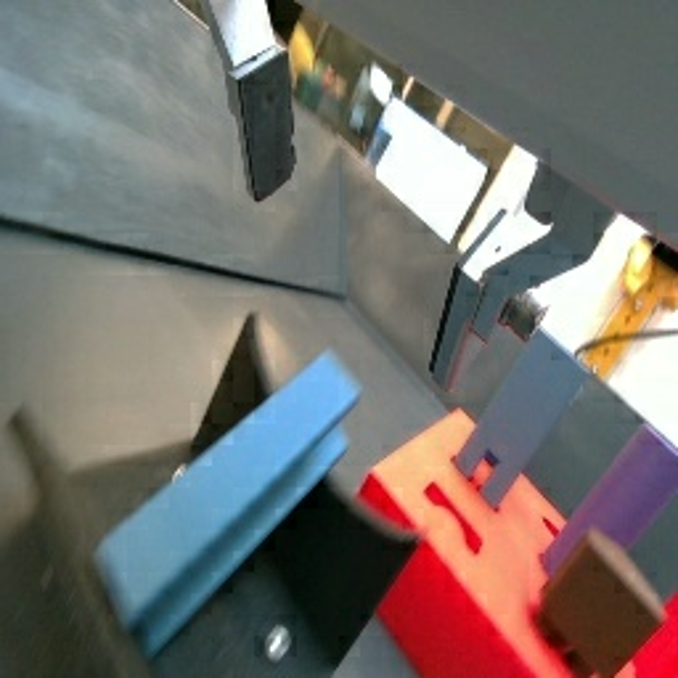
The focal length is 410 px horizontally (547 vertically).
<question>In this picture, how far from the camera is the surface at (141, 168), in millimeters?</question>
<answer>Roughly 361 millimeters.</answer>
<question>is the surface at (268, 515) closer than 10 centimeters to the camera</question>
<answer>No.</answer>
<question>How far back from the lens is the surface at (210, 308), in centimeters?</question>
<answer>Estimated at 37.4 centimeters.</answer>
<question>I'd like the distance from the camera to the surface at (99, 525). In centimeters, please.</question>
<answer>It's roughly 17.0 centimeters from the lens.</answer>
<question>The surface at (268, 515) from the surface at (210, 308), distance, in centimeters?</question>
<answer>Around 23.0 centimeters, point to point.</answer>
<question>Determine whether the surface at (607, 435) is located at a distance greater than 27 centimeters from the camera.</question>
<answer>Yes.</answer>
